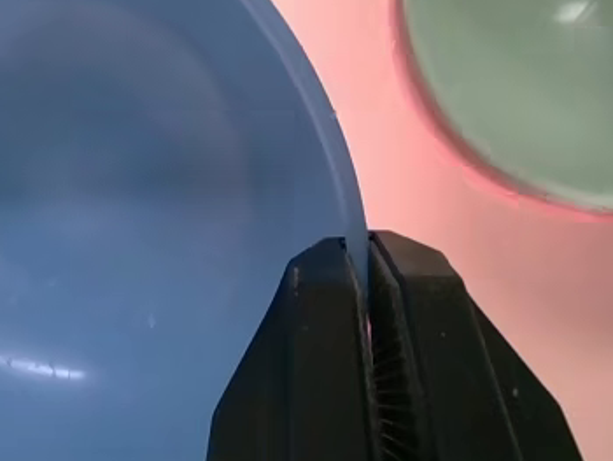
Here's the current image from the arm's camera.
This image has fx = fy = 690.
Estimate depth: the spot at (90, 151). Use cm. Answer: about 13.8cm
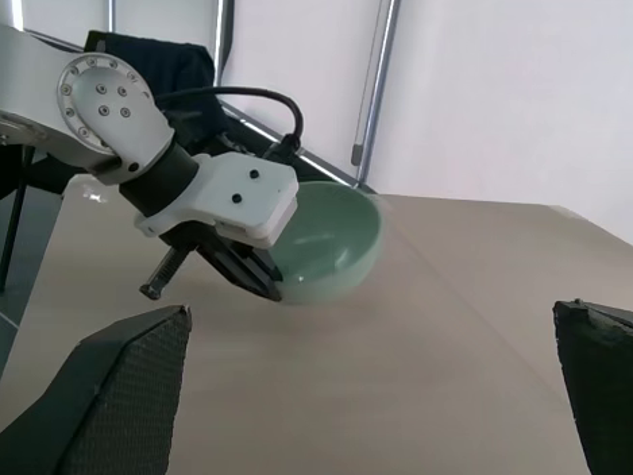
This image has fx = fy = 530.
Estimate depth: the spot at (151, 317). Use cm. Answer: about 9.2cm
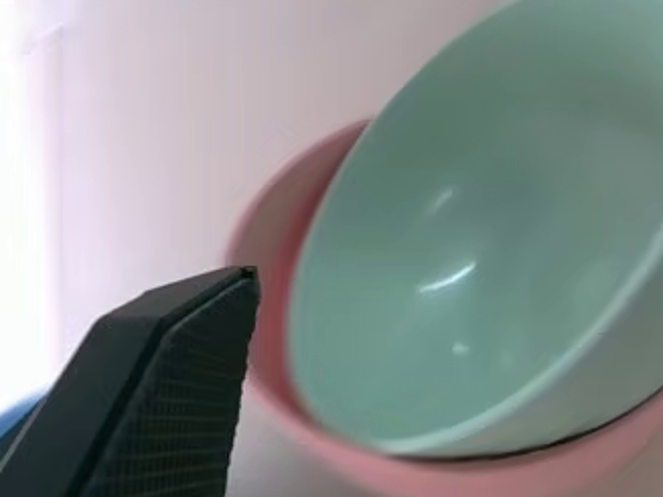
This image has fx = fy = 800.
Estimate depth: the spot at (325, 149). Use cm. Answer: about 24.8cm
